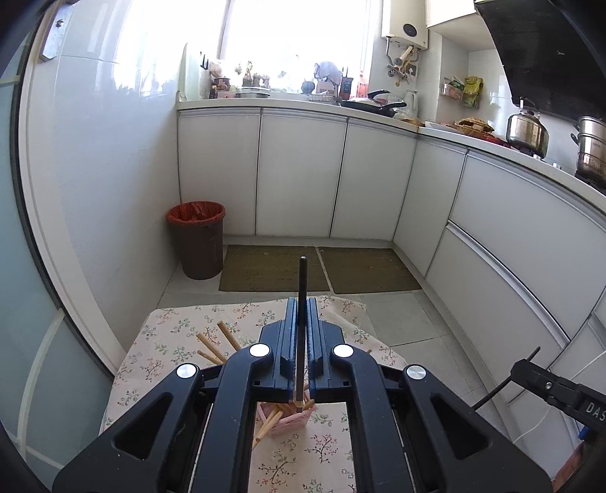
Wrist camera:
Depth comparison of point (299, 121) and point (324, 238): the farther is point (324, 238).
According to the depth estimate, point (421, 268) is 107 centimeters from the camera.
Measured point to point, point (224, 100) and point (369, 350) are 107 centimeters apart.
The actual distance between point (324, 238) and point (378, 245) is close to 35 centimeters.
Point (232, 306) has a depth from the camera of 53 centimeters.
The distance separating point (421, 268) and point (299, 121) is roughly 92 centimeters.
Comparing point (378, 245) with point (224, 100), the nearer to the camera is point (224, 100).
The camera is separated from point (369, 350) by 48 centimeters.
